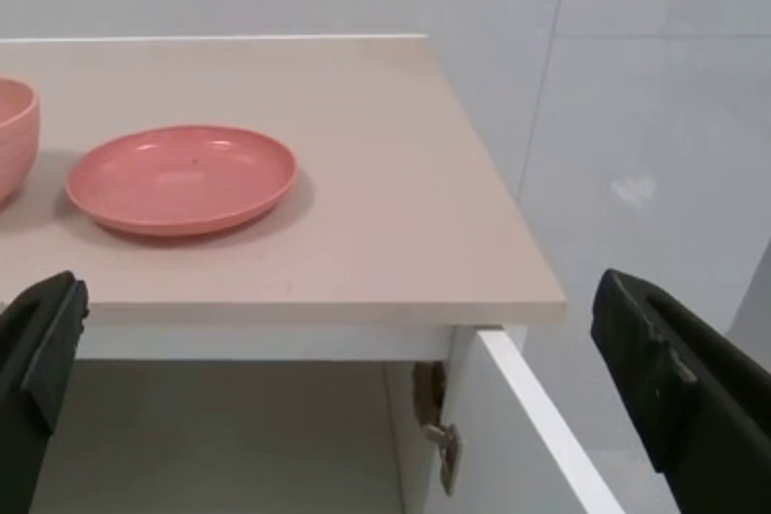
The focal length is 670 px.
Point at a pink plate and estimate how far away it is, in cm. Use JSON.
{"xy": [183, 181], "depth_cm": 53.2}
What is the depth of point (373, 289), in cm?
40.7
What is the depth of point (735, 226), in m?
1.093
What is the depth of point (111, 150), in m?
0.534
